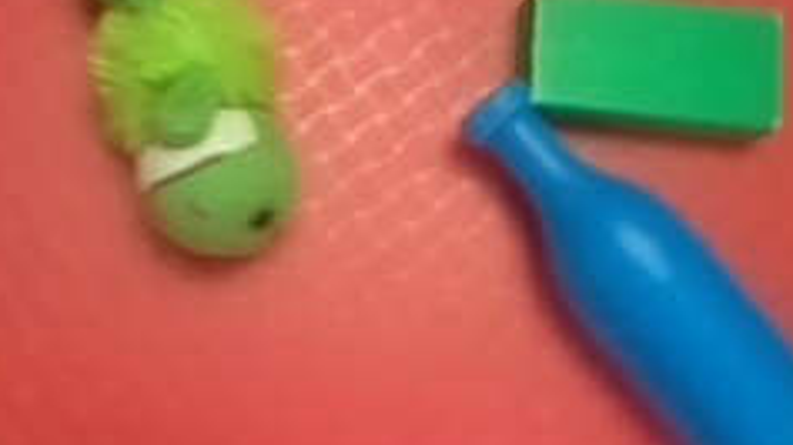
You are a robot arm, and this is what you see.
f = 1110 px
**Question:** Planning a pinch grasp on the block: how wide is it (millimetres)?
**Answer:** Around 29 mm across.

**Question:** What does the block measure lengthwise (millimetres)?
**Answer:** That's around 61 mm.

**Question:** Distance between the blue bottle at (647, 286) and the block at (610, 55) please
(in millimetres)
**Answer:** About 55 mm, straight-line.

